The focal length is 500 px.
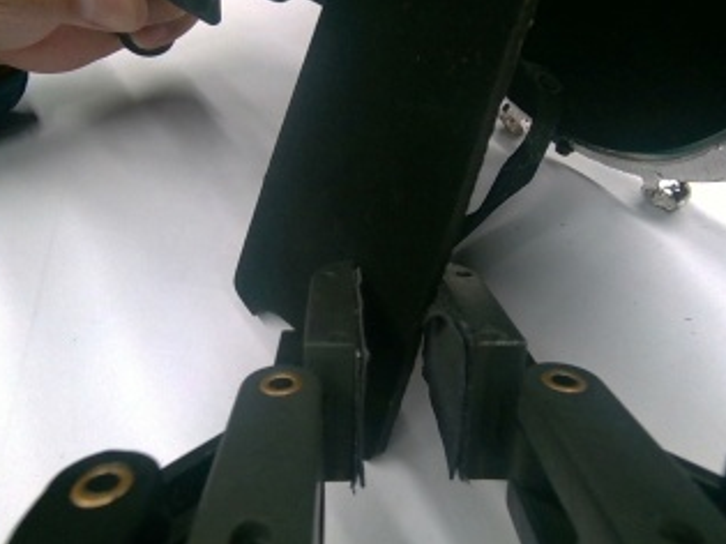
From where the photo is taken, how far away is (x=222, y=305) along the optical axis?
0.16 metres

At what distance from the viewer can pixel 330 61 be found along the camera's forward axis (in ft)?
0.36

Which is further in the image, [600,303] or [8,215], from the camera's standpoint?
[8,215]

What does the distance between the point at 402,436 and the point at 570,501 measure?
7.3cm

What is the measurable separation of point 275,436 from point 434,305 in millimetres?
40

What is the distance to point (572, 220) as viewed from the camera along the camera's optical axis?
159 millimetres

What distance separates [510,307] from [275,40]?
0.624 feet

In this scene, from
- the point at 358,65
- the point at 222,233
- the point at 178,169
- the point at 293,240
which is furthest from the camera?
the point at 178,169

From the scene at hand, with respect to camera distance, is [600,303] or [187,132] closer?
[600,303]

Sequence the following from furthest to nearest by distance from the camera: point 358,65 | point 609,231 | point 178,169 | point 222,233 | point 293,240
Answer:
point 178,169 > point 222,233 > point 609,231 > point 293,240 > point 358,65

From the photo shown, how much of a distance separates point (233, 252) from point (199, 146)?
6.5 cm

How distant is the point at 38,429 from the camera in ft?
0.45

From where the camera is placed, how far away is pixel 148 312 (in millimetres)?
158

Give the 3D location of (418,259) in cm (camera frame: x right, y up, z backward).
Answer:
(1.0, 0.2, -9.1)

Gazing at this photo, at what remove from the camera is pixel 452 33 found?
86mm

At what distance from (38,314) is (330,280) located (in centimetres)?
12.4

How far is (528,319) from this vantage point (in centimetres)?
13.9

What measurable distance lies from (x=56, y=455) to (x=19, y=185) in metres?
0.13

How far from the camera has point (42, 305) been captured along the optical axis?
164 mm

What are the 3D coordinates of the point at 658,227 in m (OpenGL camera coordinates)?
(0.089, 0.014, -0.153)

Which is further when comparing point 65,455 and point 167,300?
point 167,300

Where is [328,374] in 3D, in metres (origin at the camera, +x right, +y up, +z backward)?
(-0.005, -0.015, -0.073)

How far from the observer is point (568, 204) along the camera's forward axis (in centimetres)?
16.3
